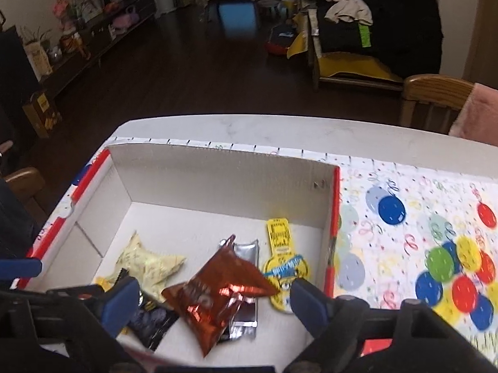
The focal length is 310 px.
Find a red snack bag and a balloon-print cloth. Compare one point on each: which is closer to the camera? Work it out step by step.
Red snack bag: pixel (207, 301), depth: about 26.2 cm
Balloon-print cloth: pixel (455, 242), depth: about 32.0 cm
Depths: 26.2 < 32.0
Closer: red snack bag
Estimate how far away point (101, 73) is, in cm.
263.8
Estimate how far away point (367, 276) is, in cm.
32.0
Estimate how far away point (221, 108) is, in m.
1.874
